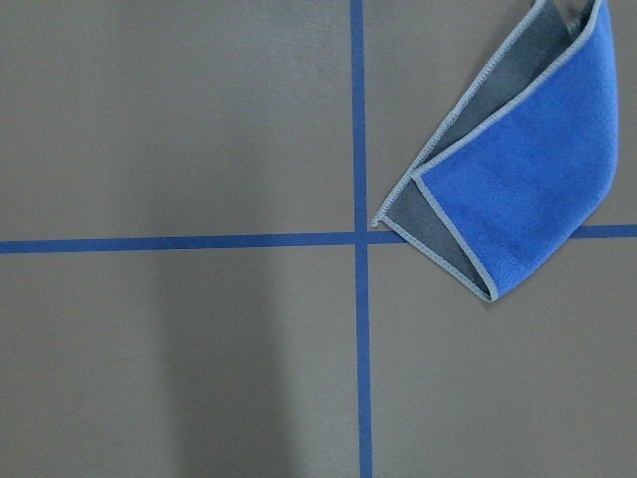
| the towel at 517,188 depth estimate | 36.1 centimeters |
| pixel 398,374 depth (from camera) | 37.0 centimeters |
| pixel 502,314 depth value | 36.9 centimeters |
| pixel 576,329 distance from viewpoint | 36.8 centimeters |
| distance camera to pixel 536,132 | 35.4 centimeters |
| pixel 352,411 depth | 37.0 centimeters |
